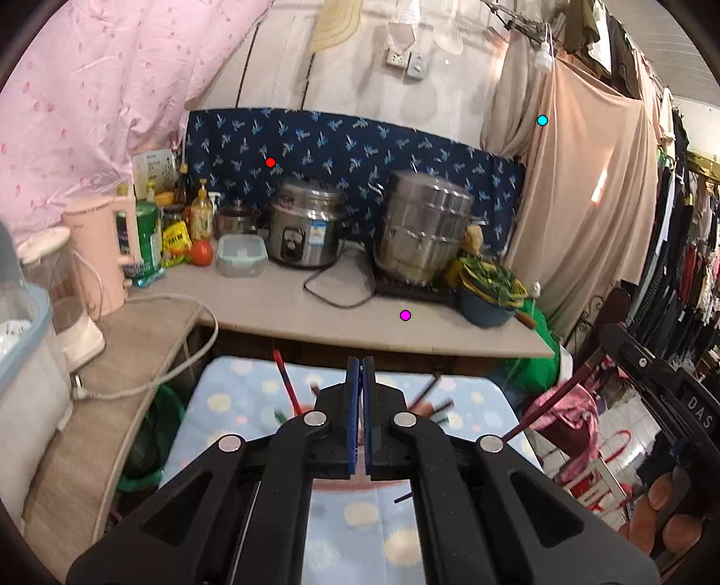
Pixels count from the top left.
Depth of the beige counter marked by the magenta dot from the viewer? about 77.3 cm
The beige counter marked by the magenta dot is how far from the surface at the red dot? about 75.9 cm
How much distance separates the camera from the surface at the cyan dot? about 81.0 cm
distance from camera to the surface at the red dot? about 94.7 cm
